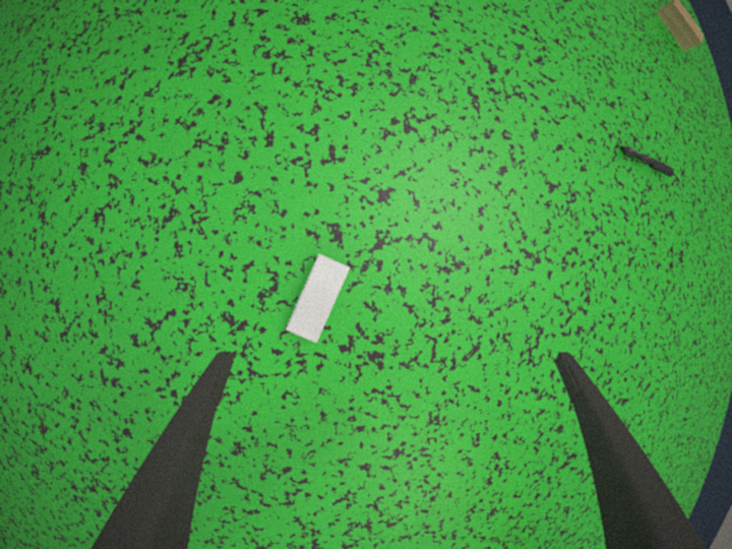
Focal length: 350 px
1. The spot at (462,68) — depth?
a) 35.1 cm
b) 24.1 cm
b
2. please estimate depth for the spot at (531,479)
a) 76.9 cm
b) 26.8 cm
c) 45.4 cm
b
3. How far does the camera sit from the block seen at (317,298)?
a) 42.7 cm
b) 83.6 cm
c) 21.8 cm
c
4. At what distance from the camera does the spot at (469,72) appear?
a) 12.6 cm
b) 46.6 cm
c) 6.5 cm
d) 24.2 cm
d
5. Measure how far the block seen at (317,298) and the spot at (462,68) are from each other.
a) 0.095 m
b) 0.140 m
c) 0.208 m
c
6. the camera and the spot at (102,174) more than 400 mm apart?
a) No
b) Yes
a
